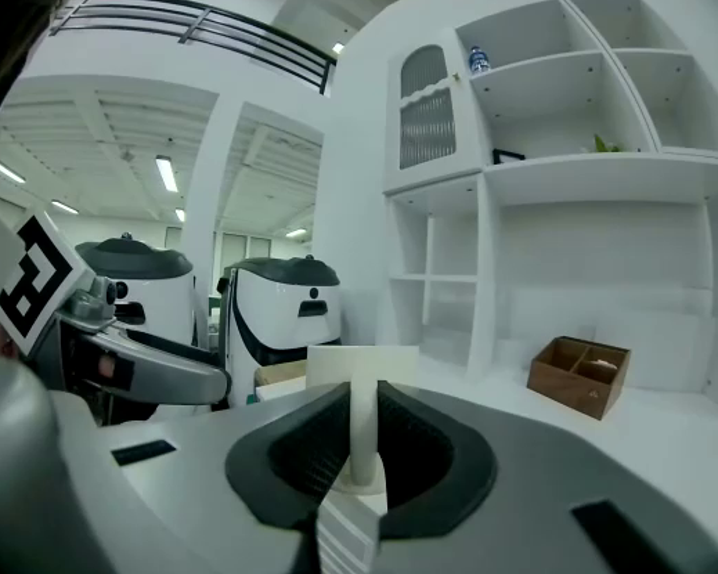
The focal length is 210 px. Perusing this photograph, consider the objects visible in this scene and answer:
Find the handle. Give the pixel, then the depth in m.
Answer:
(364,432), 0.106 m

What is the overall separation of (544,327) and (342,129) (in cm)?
179.1

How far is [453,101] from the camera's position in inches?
16.66

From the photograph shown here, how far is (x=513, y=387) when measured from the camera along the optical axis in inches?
15.48

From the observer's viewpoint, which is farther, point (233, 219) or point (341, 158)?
point (233, 219)

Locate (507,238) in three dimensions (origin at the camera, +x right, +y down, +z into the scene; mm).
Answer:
(484, -157, 586)

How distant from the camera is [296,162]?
2.418m

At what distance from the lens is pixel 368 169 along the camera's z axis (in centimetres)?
116.0

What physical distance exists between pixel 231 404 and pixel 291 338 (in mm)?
498

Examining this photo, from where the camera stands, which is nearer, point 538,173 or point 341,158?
point 538,173

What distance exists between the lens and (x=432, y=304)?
83.0 centimetres

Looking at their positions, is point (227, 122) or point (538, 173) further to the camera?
point (227, 122)

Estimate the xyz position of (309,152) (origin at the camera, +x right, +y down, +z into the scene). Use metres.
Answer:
(-0.607, -1.603, 2.211)

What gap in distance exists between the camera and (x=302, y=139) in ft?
5.603

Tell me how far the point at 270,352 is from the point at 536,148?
1.234m

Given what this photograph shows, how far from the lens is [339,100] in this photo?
1.487 metres

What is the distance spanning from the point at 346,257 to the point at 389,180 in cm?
74.7

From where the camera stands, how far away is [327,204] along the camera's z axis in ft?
4.972
